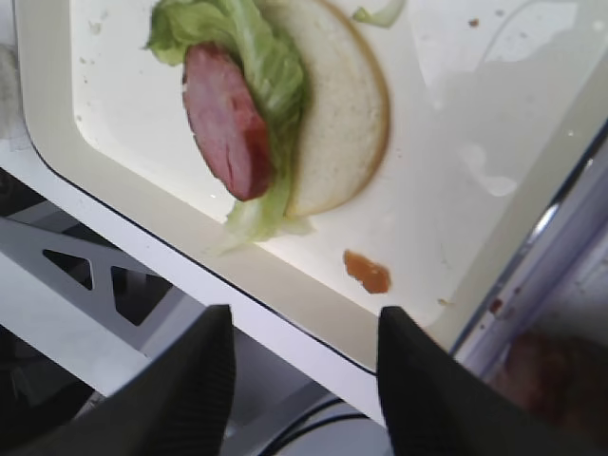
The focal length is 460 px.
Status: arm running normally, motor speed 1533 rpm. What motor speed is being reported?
The reported motor speed is 1533 rpm.
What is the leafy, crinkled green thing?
It looks like a piece of lettuce.
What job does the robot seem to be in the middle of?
Putting together a sandwich or burger
Next, the distance between the spot at column 225, row 118 and the bun at column 337, row 114.
~41 mm
How much distance separates the camera from the spot at column 225, row 118?
~163 mm
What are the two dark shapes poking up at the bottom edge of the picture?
The gripper's fingers
